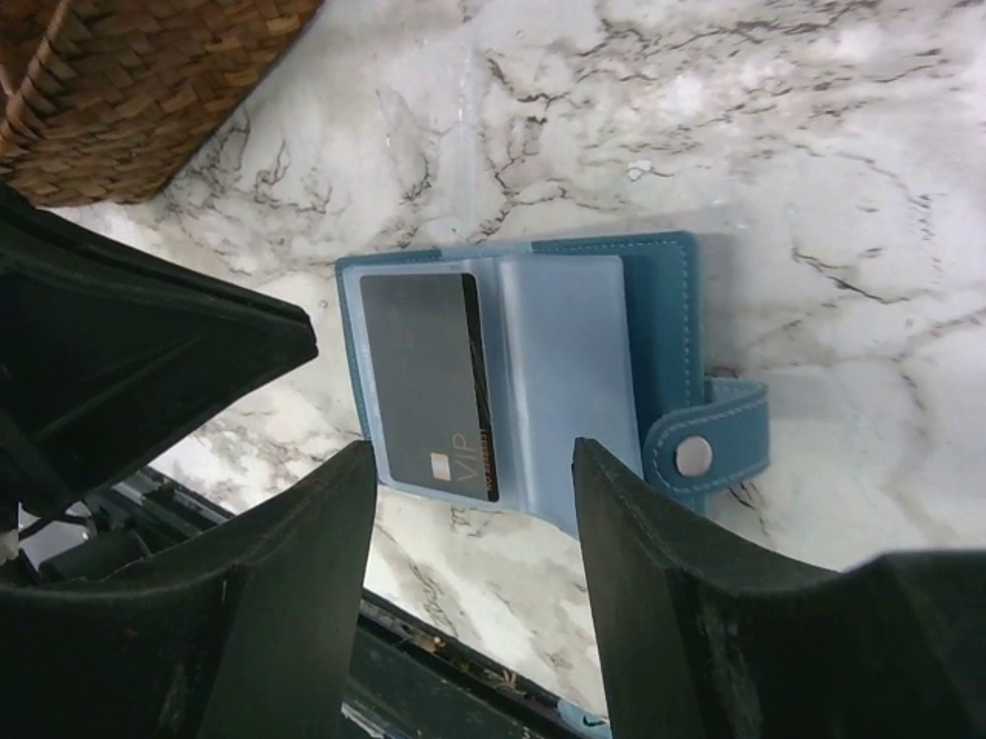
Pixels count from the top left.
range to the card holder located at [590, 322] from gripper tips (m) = 0.051
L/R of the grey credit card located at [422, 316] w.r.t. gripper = left
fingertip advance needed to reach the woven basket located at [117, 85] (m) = 0.138
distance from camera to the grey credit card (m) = 0.214
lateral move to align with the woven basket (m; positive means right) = -0.130
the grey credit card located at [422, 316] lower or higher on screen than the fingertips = higher
